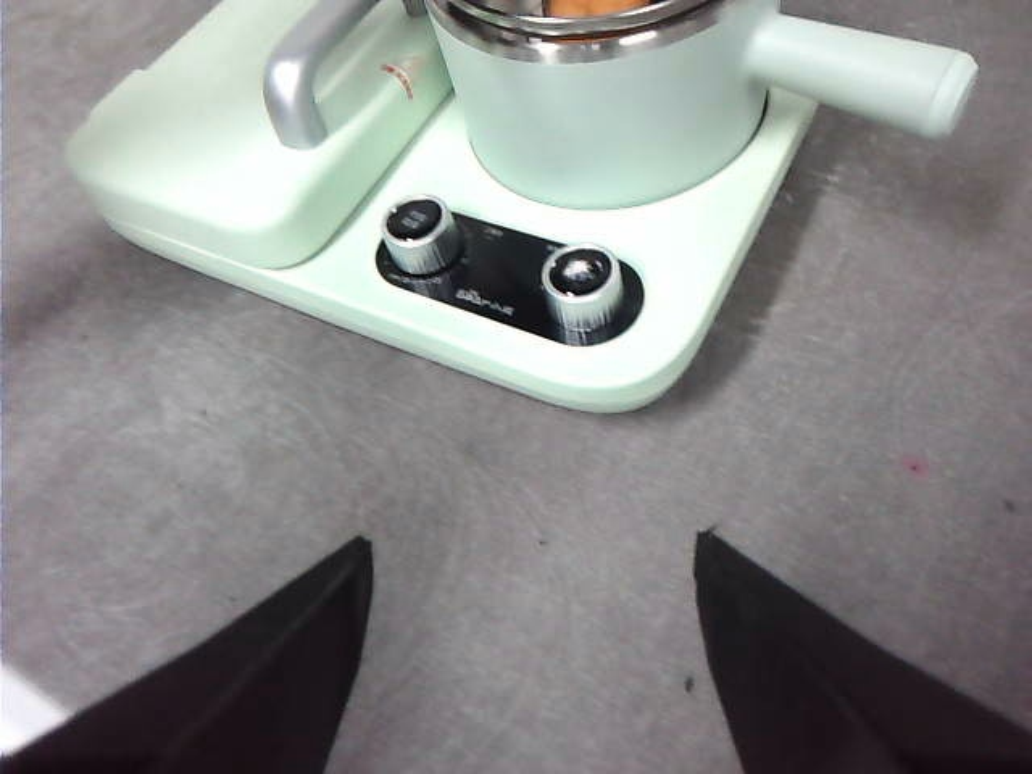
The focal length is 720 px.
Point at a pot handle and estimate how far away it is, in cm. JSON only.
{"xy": [863, 73], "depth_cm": 27.8}
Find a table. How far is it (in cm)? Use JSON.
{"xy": [903, 534], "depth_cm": 29.7}
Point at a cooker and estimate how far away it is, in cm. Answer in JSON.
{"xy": [532, 345], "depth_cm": 30.9}
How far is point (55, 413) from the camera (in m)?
0.408
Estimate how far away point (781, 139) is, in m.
0.349
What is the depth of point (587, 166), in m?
0.324
